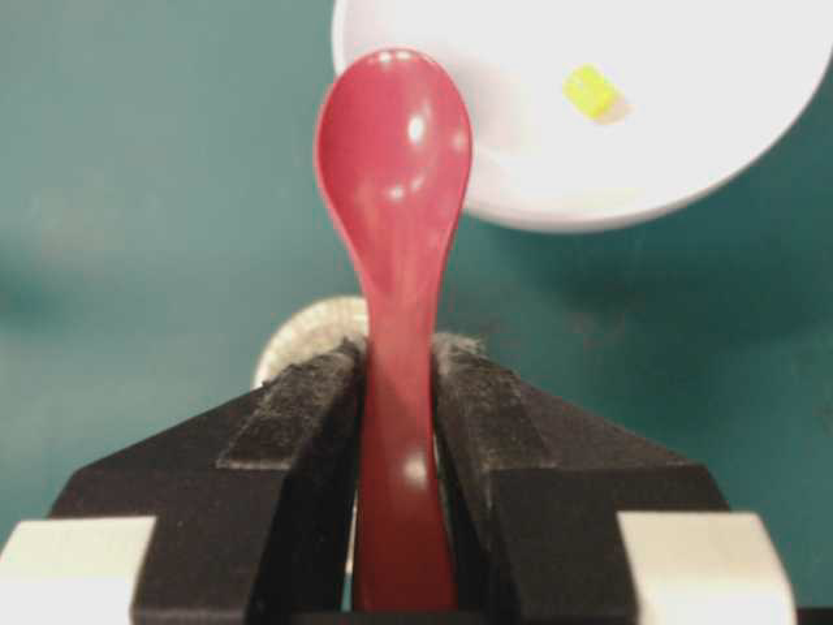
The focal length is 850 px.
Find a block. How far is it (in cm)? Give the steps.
Pixel: (588, 89)
Edges: (572, 73), (608, 110)
Span in pixels = sqrt((608 - 572)^2 + (110 - 73)^2) = 52 px
Real span ≈ 1.9 cm
Depth = focal length * real span / span in pixels = 850 * 1.9 / 52 = 31.1 cm
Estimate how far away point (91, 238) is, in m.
0.347
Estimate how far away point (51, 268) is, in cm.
34.5
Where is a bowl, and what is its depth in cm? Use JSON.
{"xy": [651, 117], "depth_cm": 30.4}
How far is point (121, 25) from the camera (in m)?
0.385
